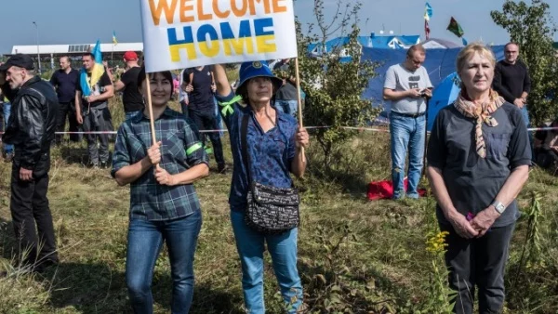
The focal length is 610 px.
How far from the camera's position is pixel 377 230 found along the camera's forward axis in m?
5.78

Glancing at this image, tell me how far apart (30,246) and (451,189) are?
361 centimetres

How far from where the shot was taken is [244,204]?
3.53m

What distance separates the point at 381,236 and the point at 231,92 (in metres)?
2.47

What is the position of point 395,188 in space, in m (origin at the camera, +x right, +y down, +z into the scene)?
(1.34, 0.36, 6.98)

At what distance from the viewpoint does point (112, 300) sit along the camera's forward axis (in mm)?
4574

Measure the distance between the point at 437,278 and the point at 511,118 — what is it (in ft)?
2.98

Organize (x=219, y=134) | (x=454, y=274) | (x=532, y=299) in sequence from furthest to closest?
(x=219, y=134), (x=532, y=299), (x=454, y=274)

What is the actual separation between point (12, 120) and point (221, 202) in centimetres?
290

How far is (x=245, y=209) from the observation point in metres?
3.48

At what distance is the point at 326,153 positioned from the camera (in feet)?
26.5

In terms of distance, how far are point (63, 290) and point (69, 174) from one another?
456 cm

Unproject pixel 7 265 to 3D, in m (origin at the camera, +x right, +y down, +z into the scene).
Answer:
(-2.26, 0.90, 5.07)

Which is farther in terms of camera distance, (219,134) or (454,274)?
(219,134)

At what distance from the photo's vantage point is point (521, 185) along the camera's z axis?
3.14 m

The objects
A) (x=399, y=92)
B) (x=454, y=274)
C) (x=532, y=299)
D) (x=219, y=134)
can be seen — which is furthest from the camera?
(x=219, y=134)

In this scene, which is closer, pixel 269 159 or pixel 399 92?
pixel 269 159

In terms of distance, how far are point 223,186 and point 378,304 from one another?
4.71m

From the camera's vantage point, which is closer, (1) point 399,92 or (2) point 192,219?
(2) point 192,219

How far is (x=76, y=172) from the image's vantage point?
9156 mm

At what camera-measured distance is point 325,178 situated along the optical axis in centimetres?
786

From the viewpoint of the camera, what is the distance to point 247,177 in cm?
351

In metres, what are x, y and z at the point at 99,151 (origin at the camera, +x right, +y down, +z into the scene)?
(-2.87, -0.08, 9.76)
